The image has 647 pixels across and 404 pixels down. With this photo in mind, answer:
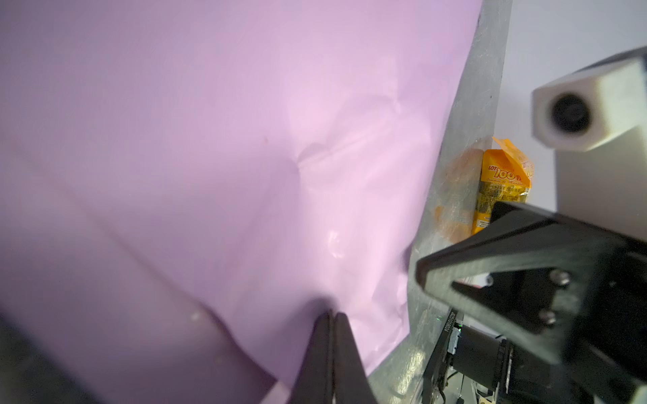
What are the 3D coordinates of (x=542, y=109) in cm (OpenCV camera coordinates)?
(11.4, -4.4, 12.0)

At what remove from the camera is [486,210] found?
381mm

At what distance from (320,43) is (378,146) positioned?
0.118 ft

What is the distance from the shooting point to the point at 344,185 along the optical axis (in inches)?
2.94

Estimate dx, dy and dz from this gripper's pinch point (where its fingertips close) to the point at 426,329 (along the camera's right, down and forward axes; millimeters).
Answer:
(108, 82, 153)

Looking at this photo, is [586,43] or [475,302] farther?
[586,43]

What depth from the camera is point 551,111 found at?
0.385 feet

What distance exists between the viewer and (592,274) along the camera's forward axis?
0.104 metres

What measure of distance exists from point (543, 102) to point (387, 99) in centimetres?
10.4

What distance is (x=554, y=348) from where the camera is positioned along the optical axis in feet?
0.376

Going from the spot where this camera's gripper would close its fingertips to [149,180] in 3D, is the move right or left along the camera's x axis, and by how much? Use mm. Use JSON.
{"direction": "left", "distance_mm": 32}

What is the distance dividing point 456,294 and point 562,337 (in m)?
0.052

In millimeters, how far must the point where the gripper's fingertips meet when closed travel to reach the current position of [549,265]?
108

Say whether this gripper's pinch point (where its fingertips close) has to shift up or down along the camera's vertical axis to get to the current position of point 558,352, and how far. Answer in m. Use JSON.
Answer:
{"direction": "down", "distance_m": 0.022}

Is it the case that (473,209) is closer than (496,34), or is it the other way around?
(496,34)

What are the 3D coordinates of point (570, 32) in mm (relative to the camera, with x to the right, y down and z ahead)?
(428, -274, 400)

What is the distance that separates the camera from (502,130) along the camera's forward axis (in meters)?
0.467

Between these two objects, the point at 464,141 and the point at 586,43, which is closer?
the point at 464,141

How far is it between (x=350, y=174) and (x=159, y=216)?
52 millimetres

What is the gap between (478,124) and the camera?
300mm

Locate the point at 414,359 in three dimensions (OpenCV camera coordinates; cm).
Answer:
(8.6, 14.9, 22.5)

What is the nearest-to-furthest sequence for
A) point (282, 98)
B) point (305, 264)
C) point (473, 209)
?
1. point (282, 98)
2. point (305, 264)
3. point (473, 209)

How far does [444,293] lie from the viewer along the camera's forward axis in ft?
0.398

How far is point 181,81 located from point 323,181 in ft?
0.130

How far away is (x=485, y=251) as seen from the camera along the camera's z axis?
0.384 feet

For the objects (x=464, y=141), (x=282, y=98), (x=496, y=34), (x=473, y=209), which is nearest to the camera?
(x=282, y=98)

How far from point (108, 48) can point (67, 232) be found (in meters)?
0.029
